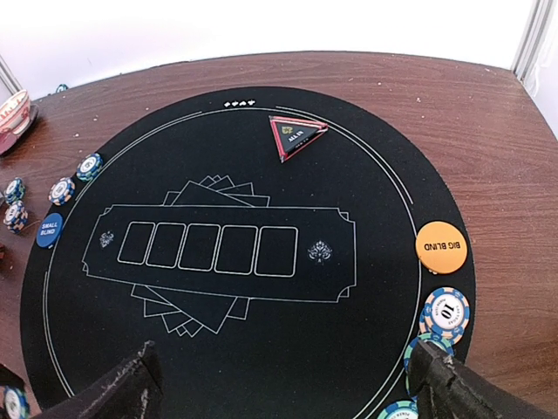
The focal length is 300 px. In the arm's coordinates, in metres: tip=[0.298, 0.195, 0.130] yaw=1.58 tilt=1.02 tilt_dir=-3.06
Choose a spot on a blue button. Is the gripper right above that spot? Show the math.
Blue button: at (49, 231)
Going straight down, the gripper lands at: (308, 376)
Error right in the picture ≈ -0.307 m
Error up in the picture ≈ 0.133 m
Picture right, in the arm's axes = (cos(yaw), sin(yaw)) = (cos(1.58), sin(1.58)) = (-0.009, 1.000)
Picture up, in the arm's axes = (-sin(yaw), cos(yaw)) = (-1.000, -0.009)
Move = error right × picture right + error up × picture up = -0.307 × (-0.009, 1.000) + 0.133 × (-1.000, -0.009) = (-0.130, -0.308) m
Target = tip + move = (0.298, 0.195) + (-0.130, -0.308) = (0.168, -0.113) m
Distance to move = √((-0.130)² + (-0.308)²) = 0.334 m
Lined up (within 0.02 m)? 0.334 ≥ 0.02, so no
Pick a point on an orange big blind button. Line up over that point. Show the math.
Orange big blind button: at (440, 244)
Going straight down, the gripper lands at: (308, 376)
Error right in the picture ≈ 0.120 m
Error up in the picture ≈ 0.095 m
Picture right, in the arm's axes = (cos(yaw), sin(yaw)) = (cos(1.58), sin(1.58)) = (-0.009, 1.000)
Picture up, in the arm's axes = (-sin(yaw), cos(yaw)) = (-1.000, -0.009)
Move = error right × picture right + error up × picture up = 0.120 × (-0.009, 1.000) + 0.095 × (-1.000, -0.009) = (-0.096, 0.119) m
Target = tip + move = (0.298, 0.195) + (-0.096, 0.119) = (0.202, 0.314) m
Distance to move = √((-0.096)² + 0.119²) = 0.153 m
Lined up before moving (within 0.02 m)? 0.153 ≥ 0.02, so no
